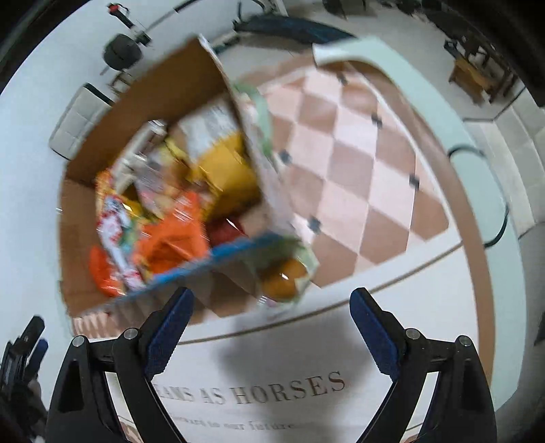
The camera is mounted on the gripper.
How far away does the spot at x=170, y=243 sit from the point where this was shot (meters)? 0.17 m
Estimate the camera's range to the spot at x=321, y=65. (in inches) 9 in
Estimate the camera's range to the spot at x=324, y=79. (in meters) 0.22 m
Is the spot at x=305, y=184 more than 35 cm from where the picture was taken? no
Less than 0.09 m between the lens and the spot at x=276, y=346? no
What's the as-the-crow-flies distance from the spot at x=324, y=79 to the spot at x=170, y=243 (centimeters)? 27 cm
